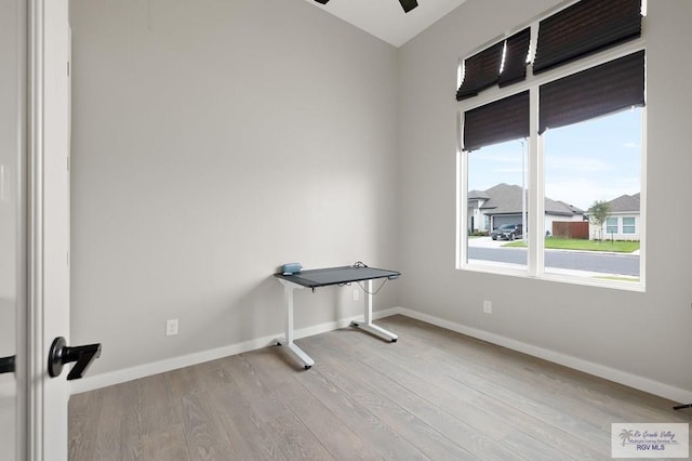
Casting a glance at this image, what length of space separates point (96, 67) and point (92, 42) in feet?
0.54

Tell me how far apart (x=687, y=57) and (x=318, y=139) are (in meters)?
2.76

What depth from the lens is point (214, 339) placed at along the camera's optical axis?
8.79 ft

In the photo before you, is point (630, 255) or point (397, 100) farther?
point (397, 100)

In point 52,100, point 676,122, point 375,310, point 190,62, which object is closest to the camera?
point 52,100

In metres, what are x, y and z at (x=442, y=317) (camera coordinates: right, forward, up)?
(1.07, 3.47, -0.96)

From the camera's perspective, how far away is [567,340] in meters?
2.51

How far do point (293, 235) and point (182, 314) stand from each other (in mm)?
1170

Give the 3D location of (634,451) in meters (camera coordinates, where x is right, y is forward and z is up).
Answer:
(1.48, 1.61, -1.13)

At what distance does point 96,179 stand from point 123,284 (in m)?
0.77

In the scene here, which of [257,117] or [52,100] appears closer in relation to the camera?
[52,100]

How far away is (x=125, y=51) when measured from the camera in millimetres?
2289

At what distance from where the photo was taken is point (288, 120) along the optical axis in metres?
3.06

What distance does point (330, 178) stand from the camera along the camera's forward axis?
3.37 metres

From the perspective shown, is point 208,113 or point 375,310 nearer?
point 208,113

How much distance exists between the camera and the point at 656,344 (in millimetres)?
2102

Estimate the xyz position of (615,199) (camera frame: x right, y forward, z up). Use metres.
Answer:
(2.04, 2.38, 0.23)

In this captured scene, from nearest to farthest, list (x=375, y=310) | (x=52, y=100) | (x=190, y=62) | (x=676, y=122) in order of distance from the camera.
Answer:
(x=52, y=100)
(x=676, y=122)
(x=190, y=62)
(x=375, y=310)

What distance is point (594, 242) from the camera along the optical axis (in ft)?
8.22

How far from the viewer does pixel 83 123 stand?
2150 mm

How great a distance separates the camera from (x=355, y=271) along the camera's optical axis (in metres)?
3.19

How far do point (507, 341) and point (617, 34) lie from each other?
2.53 metres

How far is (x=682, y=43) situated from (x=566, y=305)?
6.23 feet
